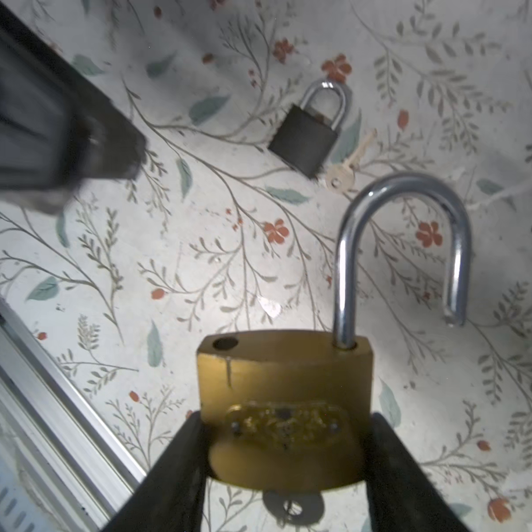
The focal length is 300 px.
**Question:** Advising a photographer using on-camera flash on two matching objects: which risks being overexposed, the small dark padlock at 305,137 or the shackle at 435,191?
**Answer:** the shackle

**Question:** To grab the shackle from the side while staying clear of the brass padlock at 284,383, approach from its right or left side, camera's view?
**Answer:** right

**Question:** If you trim the photo inward from its left edge, which gets cut off first, the shackle or the small dark padlock at 305,137?
**Answer:** the small dark padlock

**Question:** A helper must lay a rope straight from the camera to one object. Which requires the longest rope, the small dark padlock at 305,137 or the shackle?
**Answer:** the small dark padlock

